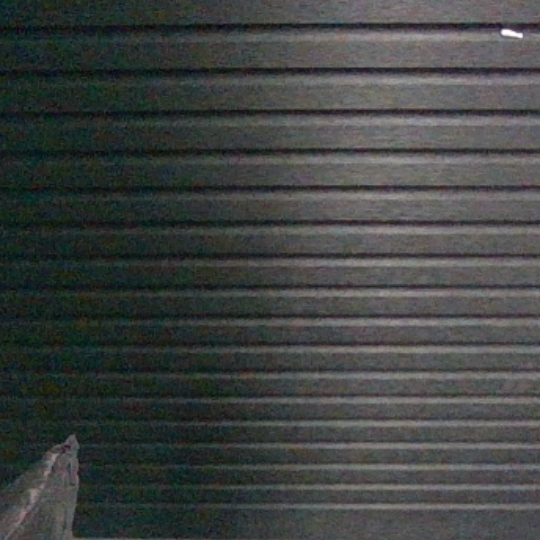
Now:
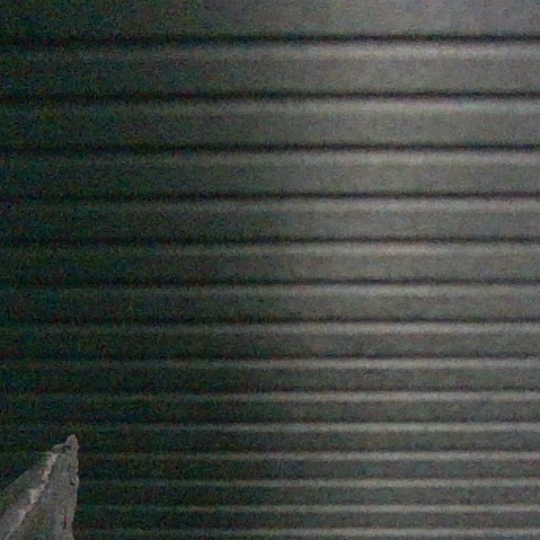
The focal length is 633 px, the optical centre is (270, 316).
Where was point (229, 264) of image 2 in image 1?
[247, 165]
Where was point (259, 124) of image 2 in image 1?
[272, 46]
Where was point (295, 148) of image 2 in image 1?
[300, 66]
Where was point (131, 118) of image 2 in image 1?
[171, 41]
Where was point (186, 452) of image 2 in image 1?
[208, 336]
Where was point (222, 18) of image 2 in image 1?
out of view
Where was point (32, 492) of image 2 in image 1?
on the gripper
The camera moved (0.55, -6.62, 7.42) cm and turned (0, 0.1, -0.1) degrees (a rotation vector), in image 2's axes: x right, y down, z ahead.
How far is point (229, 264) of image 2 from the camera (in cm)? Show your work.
In image 1: (247, 165)
Lens distortion: small
Corrected for the turn = (247, 165) rotated by (0, -0.1, 0.1) degrees = (246, 165)
Disparity in y = 165 - 264 = -99 px
Pixels from centre = 165 - 316 = -151 px
Depth = (focal length · move down - pixels from centre · move ahead) / disparity = (633 · (-6.62) - (-151) · 7.42) / (-99) = (-4190.46 - (-1120.42)) / (-99) = -3070.04 / (-99) = 31.0 cm
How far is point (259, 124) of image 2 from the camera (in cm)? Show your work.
In image 1: (272, 46)
Lens distortion: small
Corrected for the turn = (272, 46) rotated by (0, -0.1, 0.1) degrees = (271, 46)
Disparity in y = 46 - 124 = -78 px
Pixels from centre = 46 - 316 = -270 px
Depth = (focal length · move down - pixels from centre · move ahead) / disparity = (633 · (-6.62) - (-270) · 7.42) / (-78) = (-4190.46 - (-2003.4)) / (-78) = -2187.06 / (-78) = 28.0 cm
